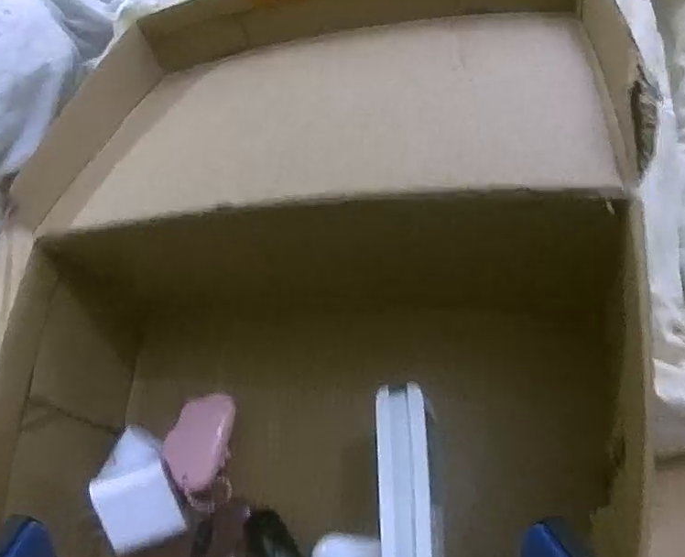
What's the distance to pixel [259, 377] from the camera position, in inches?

Approximately 11.9 in.

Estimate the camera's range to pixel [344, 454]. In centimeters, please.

It's 26.9 cm away.

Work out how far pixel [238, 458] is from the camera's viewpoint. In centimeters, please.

28.5 cm or so.

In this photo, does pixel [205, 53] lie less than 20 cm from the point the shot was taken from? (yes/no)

no

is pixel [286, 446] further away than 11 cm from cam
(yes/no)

yes

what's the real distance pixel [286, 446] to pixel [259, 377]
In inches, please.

I get 1.7 in.

